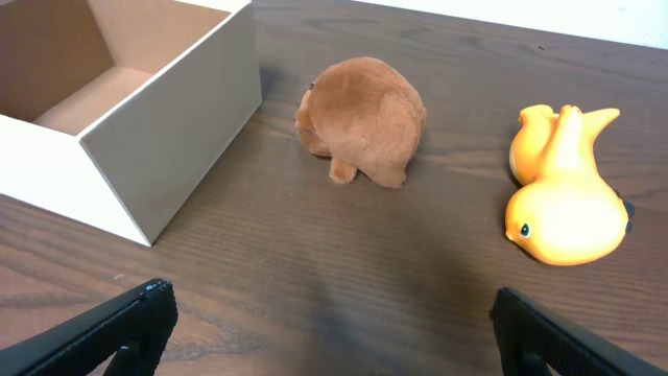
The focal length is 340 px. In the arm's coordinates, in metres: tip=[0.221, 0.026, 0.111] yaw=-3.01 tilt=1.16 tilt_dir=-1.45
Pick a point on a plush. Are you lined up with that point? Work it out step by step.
Plush: at (362, 111)
Spot straight below the gripper: below the picture
Error right in the picture: about 0.023 m
Error up in the picture: about 0.166 m
Picture right, in the arm's axes = (cos(yaw), sin(yaw)) = (cos(-3.01), sin(-3.01)) = (-0.991, -0.131)
Picture up, in the arm's axes = (-sin(yaw), cos(yaw)) = (0.131, -0.991)
Move = error right * picture right + error up * picture up = 0.023 * (-0.991, -0.131) + 0.166 * (0.131, -0.991) = (-0.001, -0.168) m
New position = tip + move = (0.221, 0.026) + (-0.001, -0.168) = (0.220, -0.142) m
Length of the move = sqrt((-0.001)^2 + (-0.168)^2) = 0.168 m
Lined up (within 0.02 m)? 0.168 >= 0.02, so no
